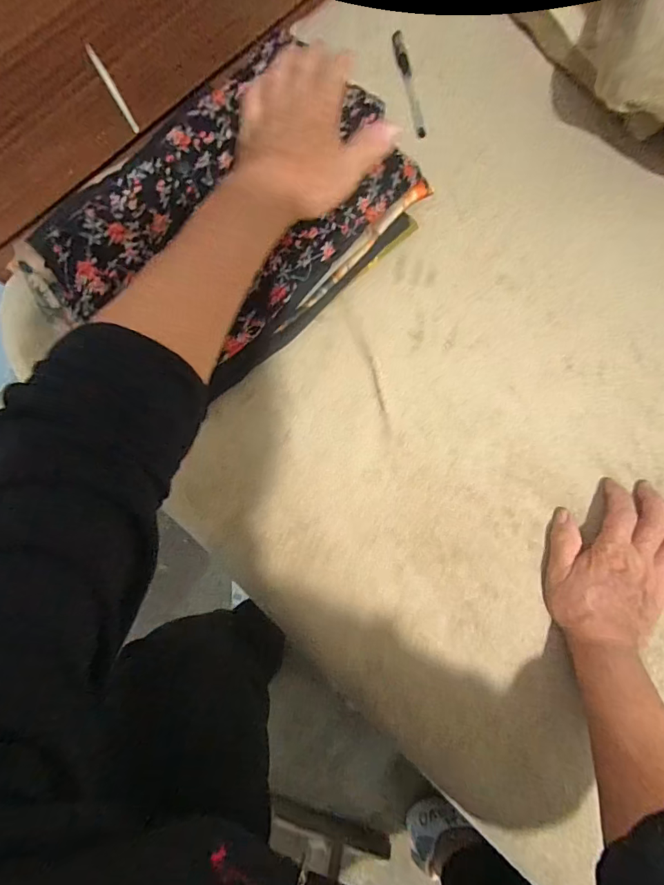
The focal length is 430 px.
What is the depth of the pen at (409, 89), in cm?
50.1
